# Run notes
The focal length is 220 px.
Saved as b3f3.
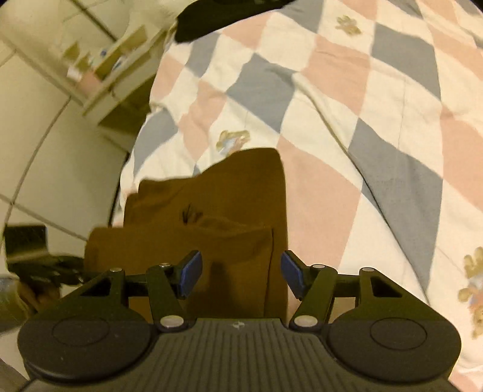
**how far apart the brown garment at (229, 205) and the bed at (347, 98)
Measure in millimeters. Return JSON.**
{"result_mm": 218}

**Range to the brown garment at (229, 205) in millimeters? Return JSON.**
{"result_mm": 245}

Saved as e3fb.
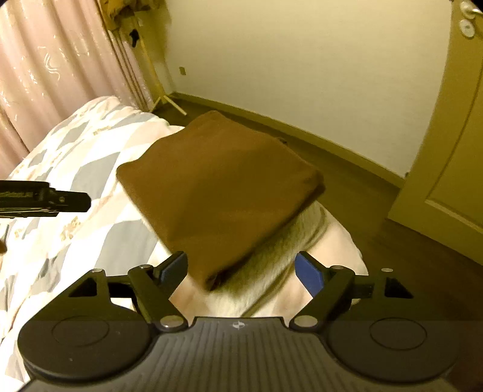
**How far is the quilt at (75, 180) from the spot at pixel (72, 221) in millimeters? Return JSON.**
{"result_mm": 137}

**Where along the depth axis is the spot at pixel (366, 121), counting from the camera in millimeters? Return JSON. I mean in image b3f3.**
{"result_mm": 241}

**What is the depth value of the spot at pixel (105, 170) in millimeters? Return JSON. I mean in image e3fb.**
{"result_mm": 552}

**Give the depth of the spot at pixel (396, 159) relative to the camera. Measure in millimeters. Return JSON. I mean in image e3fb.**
{"result_mm": 1060}

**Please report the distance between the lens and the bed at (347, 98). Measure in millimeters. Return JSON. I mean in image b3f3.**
{"result_mm": 263}

